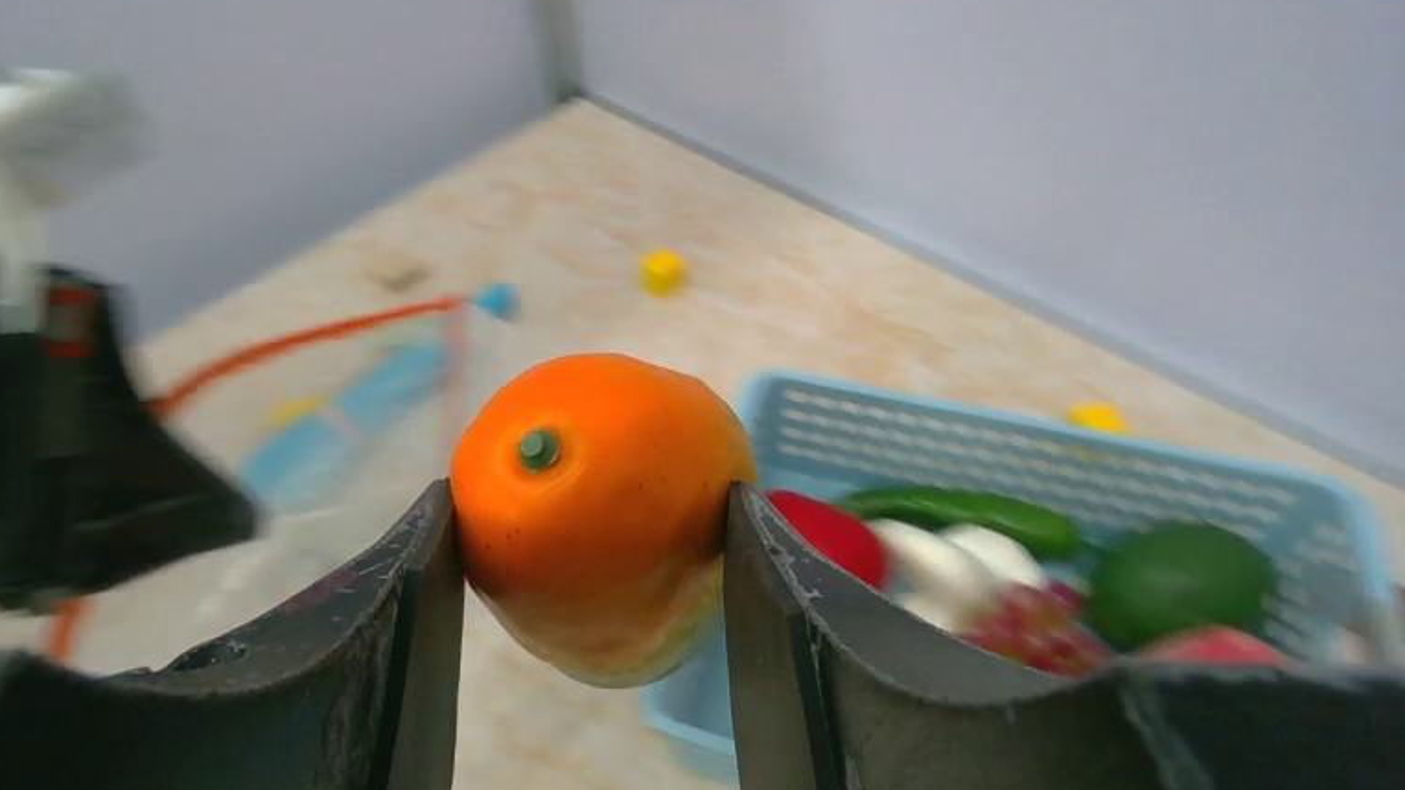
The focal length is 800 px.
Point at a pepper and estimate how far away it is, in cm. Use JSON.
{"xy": [930, 507], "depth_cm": 44.6}
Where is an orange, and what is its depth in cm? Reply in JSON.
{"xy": [604, 452], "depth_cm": 12.3}
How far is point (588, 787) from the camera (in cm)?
39.3
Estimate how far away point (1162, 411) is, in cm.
51.2
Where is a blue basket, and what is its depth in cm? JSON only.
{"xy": [849, 437], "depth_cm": 45.0}
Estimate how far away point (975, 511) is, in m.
0.440
